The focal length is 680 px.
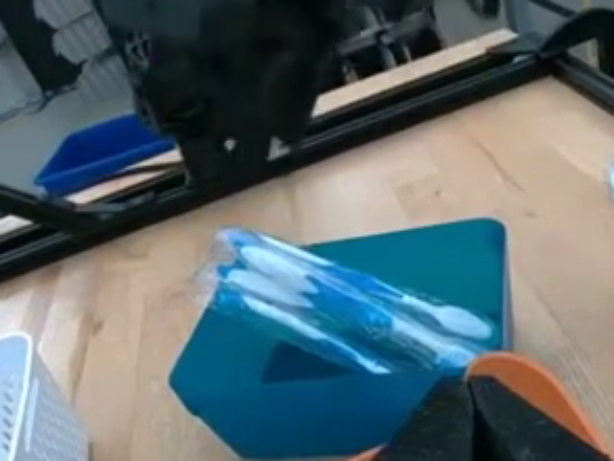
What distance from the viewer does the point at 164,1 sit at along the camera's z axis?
27.7 cm

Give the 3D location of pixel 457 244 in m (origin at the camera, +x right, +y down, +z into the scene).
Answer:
(0.092, 0.008, 0.407)

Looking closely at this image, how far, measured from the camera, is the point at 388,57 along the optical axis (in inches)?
91.40

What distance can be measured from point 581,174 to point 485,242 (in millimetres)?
176

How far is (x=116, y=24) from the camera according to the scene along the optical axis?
0.291m

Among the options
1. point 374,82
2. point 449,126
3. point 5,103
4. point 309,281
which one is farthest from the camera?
point 5,103

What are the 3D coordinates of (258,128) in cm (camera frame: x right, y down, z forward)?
(-2.3, -5.2, 36.4)

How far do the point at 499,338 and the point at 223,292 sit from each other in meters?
0.172

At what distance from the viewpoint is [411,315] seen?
1.221 feet

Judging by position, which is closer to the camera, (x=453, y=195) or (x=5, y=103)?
(x=453, y=195)

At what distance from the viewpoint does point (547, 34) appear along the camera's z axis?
2.288 feet

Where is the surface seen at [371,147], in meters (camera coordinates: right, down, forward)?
(0.068, -0.083, 0.695)

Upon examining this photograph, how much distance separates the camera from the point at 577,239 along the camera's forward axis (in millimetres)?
459

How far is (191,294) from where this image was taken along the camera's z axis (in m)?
0.573

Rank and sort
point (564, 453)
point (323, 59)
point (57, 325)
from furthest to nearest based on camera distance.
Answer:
point (57, 325) → point (323, 59) → point (564, 453)

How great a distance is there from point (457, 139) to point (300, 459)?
372mm

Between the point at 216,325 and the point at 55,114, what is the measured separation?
406.6 centimetres

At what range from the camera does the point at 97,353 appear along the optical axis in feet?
1.825

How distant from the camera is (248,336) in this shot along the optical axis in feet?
1.403

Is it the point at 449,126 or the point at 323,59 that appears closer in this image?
the point at 323,59

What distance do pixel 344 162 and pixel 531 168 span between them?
19.8cm

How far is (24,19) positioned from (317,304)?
4.033 meters
